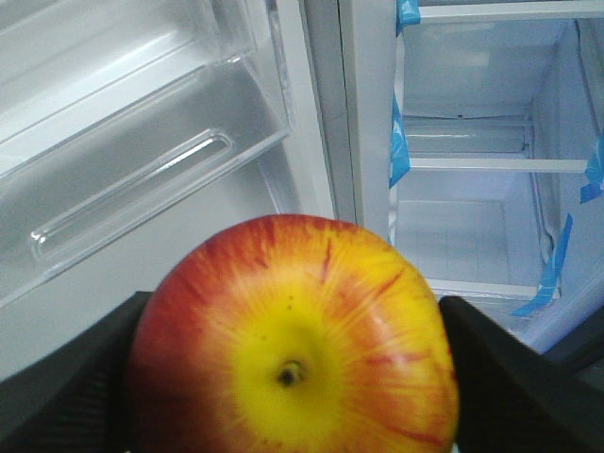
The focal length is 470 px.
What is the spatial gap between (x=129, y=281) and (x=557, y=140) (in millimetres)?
765

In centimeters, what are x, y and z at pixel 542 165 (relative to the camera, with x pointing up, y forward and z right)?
(5.9, 62.8, 32.1)

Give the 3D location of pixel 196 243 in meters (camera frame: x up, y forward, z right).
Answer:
(-0.025, 0.346, -0.077)

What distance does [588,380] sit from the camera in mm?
850

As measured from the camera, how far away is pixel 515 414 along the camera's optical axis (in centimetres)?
7.9

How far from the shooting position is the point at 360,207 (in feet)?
1.476

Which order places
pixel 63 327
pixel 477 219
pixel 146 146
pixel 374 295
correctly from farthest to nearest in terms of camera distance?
1. pixel 477 219
2. pixel 63 327
3. pixel 146 146
4. pixel 374 295

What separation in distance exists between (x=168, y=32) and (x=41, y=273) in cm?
11.2

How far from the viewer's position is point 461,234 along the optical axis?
110.3 cm

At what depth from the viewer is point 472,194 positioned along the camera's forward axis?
1121mm

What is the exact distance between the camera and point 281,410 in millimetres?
84

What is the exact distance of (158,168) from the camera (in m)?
0.173

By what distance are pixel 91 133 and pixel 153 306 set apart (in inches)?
4.55

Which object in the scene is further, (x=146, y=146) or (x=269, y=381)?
(x=146, y=146)

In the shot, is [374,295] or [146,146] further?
[146,146]

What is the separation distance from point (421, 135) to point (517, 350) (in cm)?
97.2

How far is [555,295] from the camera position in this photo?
79.5cm

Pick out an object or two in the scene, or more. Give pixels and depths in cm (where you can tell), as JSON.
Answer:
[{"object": "shelf", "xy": [491, 162]}, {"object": "apple", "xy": [292, 321], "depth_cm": 8.9}, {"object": "open fridge", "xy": [461, 79], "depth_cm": 94.2}]
